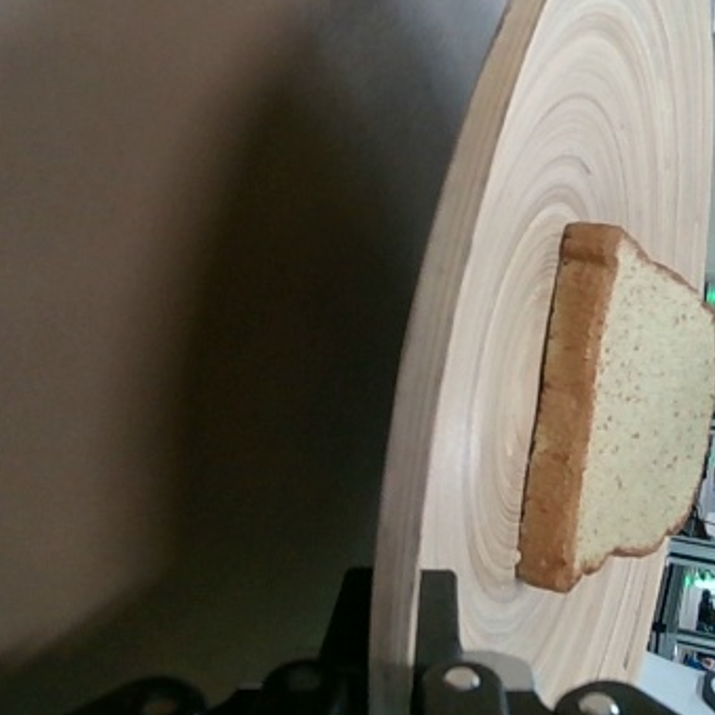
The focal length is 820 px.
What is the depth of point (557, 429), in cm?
21.6
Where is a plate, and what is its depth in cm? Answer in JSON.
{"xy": [496, 321], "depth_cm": 18.9}
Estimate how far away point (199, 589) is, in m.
0.17
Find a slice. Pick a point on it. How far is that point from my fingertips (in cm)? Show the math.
Where the fingertips would meet: pixel (400, 618), depth ≈ 16.4 cm
Slice: pixel (627, 408), depth ≈ 23.6 cm
Forward = object depth − fingertip depth = 23.6 − 16.4 = 7.2 cm
Right of the fingertips ≈ 6.1 cm
Down from the fingertips ≈ -3.4 cm
Straight-line distance = √(forward² + right² + down²) = √(7.2² + 6.1² + (-3.4)²) = 10.0 cm
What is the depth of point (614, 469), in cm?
23.4
